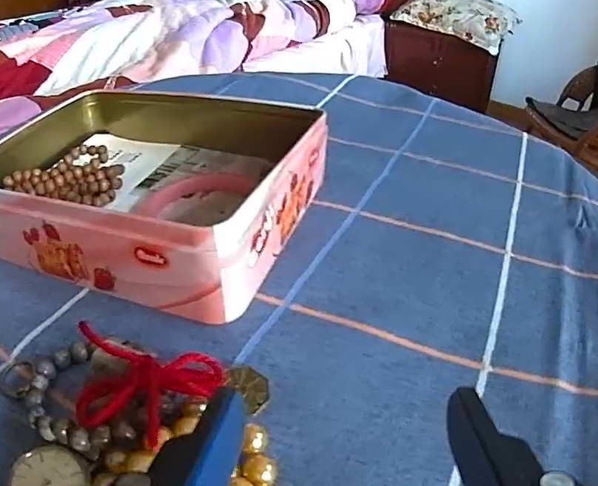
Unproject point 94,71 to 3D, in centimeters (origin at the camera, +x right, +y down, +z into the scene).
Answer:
(-39.7, -33.4, 76.6)

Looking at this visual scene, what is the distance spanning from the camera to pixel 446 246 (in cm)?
23.7

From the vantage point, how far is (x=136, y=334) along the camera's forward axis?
0.182m

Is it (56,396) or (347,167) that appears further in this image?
(347,167)

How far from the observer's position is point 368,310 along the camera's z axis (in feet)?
0.646

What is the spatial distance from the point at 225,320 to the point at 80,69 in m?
0.794

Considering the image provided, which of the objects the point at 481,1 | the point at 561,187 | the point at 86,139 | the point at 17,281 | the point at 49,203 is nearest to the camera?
the point at 49,203

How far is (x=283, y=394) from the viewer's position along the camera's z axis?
160mm

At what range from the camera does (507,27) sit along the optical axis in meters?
1.745

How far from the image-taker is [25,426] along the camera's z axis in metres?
0.139

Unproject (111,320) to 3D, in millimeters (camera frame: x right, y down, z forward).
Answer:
(-84, 33, 187)

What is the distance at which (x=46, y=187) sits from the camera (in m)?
0.248

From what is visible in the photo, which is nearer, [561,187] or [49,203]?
[49,203]

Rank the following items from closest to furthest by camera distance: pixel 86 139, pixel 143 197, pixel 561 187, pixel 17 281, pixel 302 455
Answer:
pixel 302 455, pixel 17 281, pixel 143 197, pixel 561 187, pixel 86 139

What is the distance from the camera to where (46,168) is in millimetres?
291

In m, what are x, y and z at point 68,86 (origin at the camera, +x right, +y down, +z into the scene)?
(-0.438, -0.300, 0.742)

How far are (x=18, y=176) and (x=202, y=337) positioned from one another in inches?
6.98

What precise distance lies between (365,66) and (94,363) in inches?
71.52

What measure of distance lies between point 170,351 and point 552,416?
0.506ft

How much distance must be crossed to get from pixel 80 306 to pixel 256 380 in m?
0.094

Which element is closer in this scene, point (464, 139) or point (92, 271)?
point (92, 271)

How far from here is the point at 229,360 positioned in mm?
172

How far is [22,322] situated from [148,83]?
32.0cm
